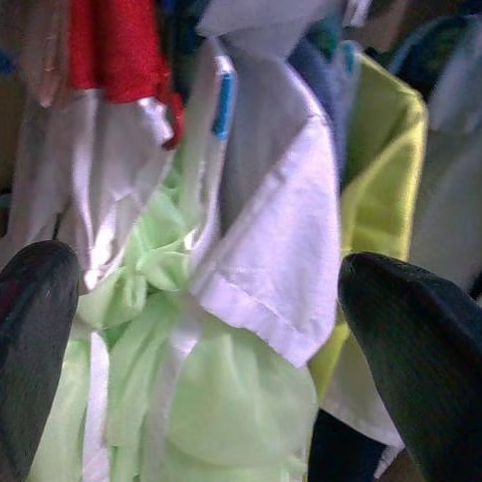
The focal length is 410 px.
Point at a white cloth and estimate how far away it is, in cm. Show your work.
Pixel: (266, 280)
Edges: (258, 334), (298, 75)
Apparent size = √((298 − 258)² + (334 − 75)²) = 262 px
Actual size ≈ 19.8 cm
Distance = focal length × actual size ÷ apparent size = 410 × 19.8 ÷ 262 = 31.0 cm
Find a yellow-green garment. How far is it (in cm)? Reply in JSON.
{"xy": [387, 135], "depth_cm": 29.7}
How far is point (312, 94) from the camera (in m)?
0.294
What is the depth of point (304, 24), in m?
0.268
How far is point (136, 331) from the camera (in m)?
0.366
